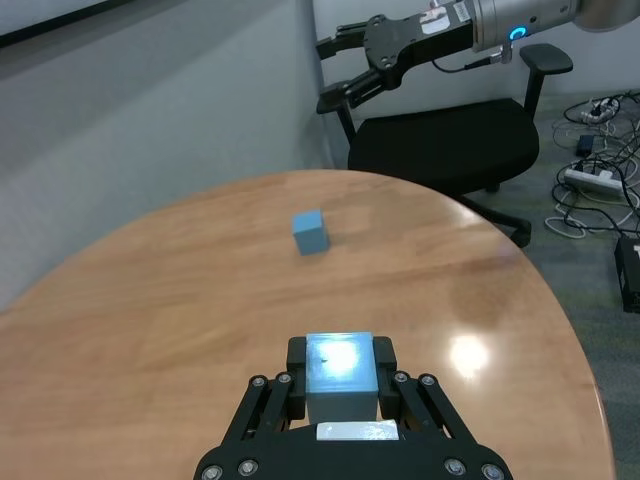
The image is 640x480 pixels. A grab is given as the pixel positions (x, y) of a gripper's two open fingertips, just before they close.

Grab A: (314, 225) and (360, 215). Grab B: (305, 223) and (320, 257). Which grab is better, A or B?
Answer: B

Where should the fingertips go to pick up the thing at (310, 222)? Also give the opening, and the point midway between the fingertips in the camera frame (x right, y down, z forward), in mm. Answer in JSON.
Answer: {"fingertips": [[289, 244], [337, 233]], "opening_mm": 51, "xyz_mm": [-2, -5, 402]}

